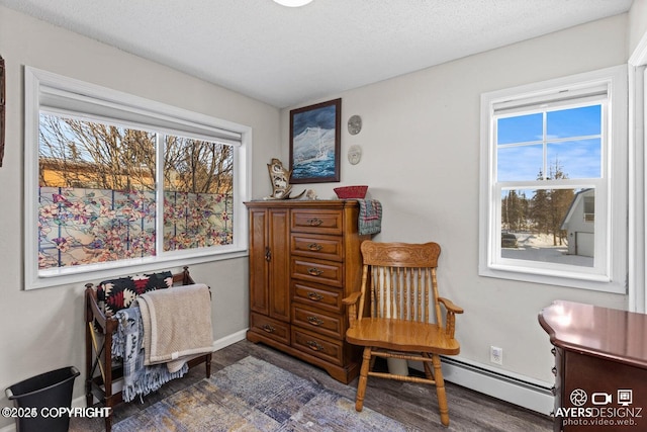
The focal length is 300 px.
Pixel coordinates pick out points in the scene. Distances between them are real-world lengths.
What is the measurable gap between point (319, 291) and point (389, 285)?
0.57 metres

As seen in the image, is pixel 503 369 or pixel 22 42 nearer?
pixel 22 42

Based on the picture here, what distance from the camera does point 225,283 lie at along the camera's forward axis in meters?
2.95

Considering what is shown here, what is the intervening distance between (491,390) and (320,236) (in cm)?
166

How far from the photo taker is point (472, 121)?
7.36 feet

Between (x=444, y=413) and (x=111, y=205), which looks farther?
(x=111, y=205)

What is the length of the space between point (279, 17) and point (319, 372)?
255cm

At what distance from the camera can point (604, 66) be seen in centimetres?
180

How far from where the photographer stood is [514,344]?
82.6 inches

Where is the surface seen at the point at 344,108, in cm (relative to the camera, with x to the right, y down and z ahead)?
(20, -104, 293)

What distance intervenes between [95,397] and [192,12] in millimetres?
2516

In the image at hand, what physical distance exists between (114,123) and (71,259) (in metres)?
1.00

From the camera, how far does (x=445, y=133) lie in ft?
7.73

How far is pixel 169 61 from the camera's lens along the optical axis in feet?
7.74

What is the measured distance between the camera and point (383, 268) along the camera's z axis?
2480 millimetres

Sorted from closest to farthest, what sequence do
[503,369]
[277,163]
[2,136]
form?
[2,136], [503,369], [277,163]

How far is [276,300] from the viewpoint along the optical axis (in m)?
2.81

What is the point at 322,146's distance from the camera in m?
3.08

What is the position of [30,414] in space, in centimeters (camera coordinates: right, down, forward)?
(-157, 106, 162)

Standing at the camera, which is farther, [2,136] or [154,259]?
[154,259]

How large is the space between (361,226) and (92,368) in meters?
2.11

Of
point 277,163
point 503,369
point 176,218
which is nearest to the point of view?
point 503,369

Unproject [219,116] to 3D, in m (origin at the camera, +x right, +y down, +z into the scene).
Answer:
(-0.98, -0.93, 2.86)
